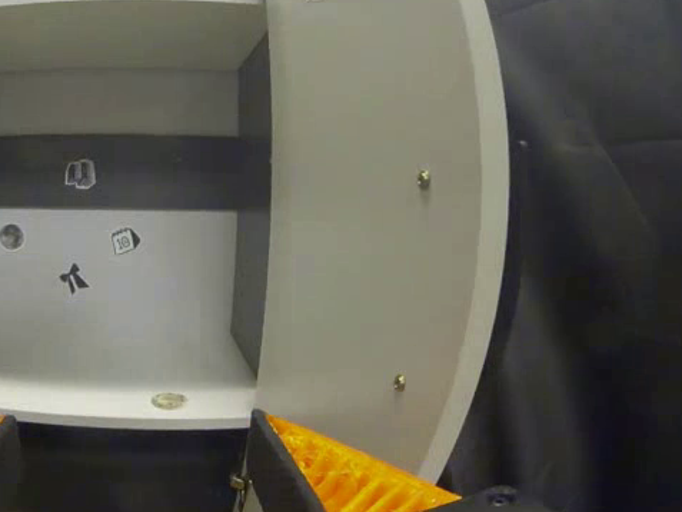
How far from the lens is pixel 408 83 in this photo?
195mm

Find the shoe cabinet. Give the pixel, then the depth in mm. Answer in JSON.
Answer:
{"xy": [60, 27], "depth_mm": 365}

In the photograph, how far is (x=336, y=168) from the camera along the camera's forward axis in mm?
274

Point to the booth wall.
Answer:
(646, 206)

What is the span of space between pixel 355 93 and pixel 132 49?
15.44 inches

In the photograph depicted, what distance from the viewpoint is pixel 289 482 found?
114mm

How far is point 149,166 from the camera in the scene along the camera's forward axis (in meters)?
0.592

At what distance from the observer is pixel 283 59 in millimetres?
347

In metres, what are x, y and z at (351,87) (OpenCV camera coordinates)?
(0.012, -0.105, 0.247)

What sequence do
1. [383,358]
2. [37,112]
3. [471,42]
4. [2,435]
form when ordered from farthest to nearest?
[37,112], [383,358], [471,42], [2,435]

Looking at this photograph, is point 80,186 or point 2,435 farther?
point 80,186

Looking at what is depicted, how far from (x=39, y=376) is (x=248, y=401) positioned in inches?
9.01

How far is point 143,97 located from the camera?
574 mm

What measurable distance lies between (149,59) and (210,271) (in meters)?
0.355

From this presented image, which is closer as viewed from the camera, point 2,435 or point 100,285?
point 2,435

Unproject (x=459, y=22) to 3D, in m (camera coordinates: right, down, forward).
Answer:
(0.056, -0.095, 0.153)

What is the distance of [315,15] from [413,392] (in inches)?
10.44

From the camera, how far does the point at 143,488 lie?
47.8cm

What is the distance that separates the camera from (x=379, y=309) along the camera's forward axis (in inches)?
8.94
